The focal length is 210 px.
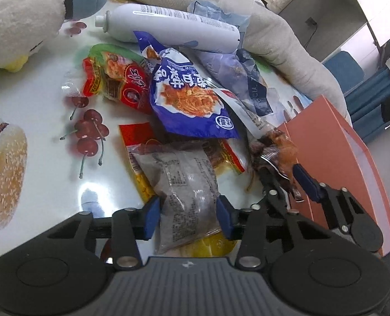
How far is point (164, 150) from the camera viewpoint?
0.18m

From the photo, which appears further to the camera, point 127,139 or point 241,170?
point 241,170

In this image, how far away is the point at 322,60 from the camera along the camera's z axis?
145.0cm

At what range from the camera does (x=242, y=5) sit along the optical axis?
0.36 metres

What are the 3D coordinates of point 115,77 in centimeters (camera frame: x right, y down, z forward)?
(-7.9, -8.0, 18.7)

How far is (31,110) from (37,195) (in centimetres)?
7.8

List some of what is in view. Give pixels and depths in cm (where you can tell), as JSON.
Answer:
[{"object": "white spray can", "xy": [173, 25], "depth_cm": 24.4}, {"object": "blue packet", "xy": [189, 99], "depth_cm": 20.5}, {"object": "plush toy", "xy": [15, 20]}, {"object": "yellow packet", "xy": [140, 172], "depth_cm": 17.2}, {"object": "grey packet", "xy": [183, 188], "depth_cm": 15.9}, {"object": "red packet", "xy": [117, 80], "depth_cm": 18.6}]

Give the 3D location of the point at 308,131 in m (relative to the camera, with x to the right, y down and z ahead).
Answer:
(0.177, -0.041, 0.291)

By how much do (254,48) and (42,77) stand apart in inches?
20.35

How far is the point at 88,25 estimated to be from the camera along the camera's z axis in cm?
22.6

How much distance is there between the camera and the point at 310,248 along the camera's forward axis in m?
0.06

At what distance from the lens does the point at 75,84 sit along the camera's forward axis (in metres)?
0.17

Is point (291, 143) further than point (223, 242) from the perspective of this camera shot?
Yes

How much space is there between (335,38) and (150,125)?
6.560 ft

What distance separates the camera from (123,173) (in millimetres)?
166

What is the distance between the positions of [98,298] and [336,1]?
7.656 ft

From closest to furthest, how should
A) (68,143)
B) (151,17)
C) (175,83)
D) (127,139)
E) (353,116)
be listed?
(68,143) < (127,139) < (175,83) < (151,17) < (353,116)

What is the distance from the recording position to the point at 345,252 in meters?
0.06
